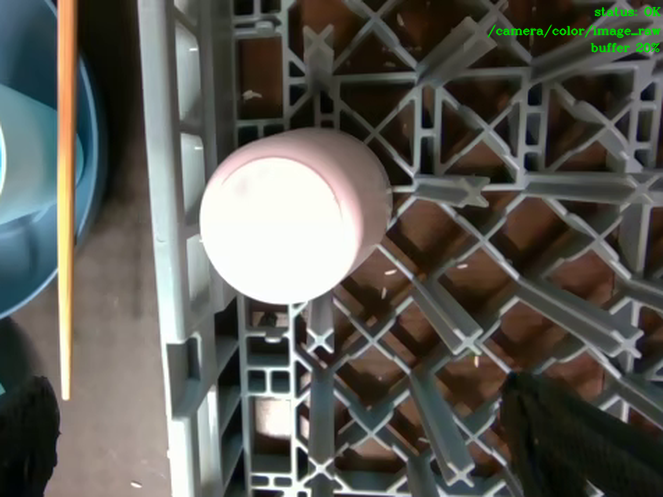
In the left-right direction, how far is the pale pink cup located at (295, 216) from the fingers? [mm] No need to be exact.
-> 8 millimetres to the right
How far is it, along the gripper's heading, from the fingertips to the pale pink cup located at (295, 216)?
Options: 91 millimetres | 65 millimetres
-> 65 millimetres
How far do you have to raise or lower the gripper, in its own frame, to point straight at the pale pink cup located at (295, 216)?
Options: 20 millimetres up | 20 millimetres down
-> 20 millimetres up
